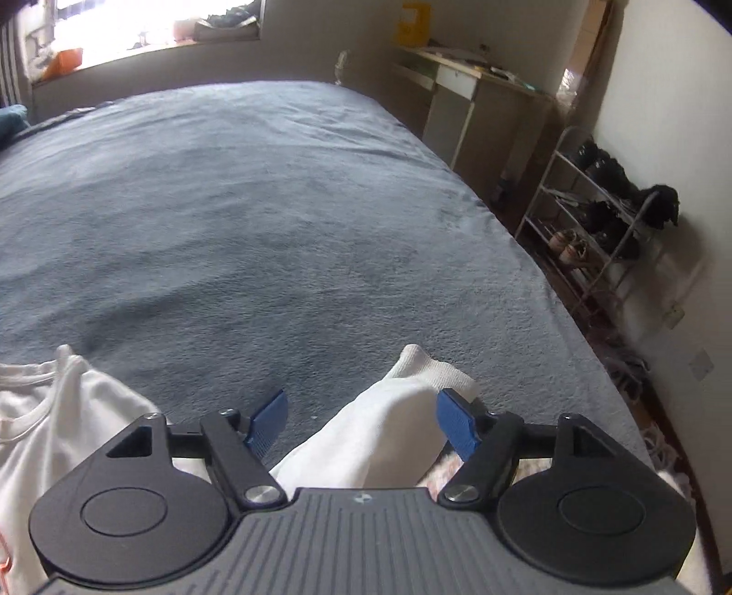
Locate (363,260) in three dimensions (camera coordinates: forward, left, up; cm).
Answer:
(38.3, 0.1, 6.1)

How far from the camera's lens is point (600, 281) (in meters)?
1.10

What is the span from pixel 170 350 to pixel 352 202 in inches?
12.31

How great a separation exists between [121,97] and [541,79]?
207.6cm

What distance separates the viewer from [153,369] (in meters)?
0.25

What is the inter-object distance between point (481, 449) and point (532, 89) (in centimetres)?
149.7

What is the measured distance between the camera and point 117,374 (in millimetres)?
241

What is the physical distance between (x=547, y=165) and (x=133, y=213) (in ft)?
4.58

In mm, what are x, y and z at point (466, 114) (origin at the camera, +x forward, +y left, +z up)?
(1114, -393, 770)

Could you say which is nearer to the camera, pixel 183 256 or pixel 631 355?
pixel 183 256

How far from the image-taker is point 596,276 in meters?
1.05

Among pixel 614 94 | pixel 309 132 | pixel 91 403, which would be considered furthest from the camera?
pixel 614 94

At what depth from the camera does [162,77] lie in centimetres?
119.6

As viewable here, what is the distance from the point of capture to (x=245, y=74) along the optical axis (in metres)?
1.36

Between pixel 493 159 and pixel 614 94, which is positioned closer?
pixel 614 94

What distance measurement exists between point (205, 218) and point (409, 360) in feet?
1.01

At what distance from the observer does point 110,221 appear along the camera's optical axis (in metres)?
0.36

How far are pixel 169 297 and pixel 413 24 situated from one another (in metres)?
1.72

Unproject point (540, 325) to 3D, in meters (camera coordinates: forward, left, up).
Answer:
(0.379, -0.214, -0.013)

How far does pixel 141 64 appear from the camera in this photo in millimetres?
1089

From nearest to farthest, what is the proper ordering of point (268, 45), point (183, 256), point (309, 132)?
point (183, 256), point (309, 132), point (268, 45)

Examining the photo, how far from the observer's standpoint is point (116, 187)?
0.42 m

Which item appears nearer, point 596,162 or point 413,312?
point 413,312
